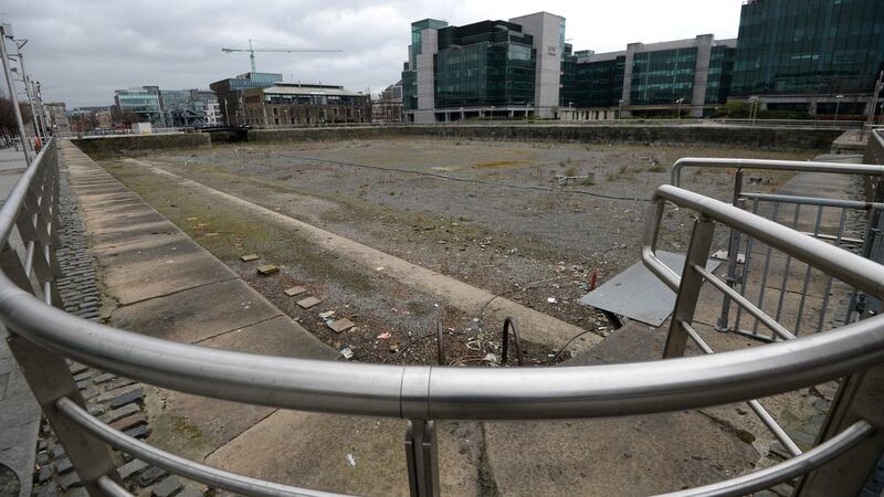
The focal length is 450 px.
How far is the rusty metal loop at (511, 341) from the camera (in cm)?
352.1
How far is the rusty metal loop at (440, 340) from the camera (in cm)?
341.0
